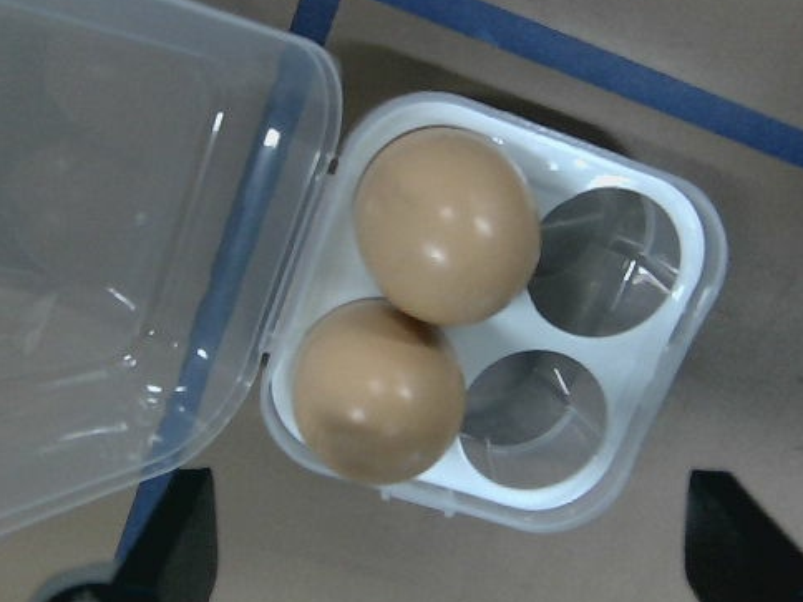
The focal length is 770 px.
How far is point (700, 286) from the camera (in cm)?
19.6
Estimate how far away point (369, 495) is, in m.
0.242
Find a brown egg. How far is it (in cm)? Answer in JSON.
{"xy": [377, 397], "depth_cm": 16.8}
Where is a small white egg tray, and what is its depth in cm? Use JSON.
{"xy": [632, 364], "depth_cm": 20.1}
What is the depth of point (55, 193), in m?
0.207
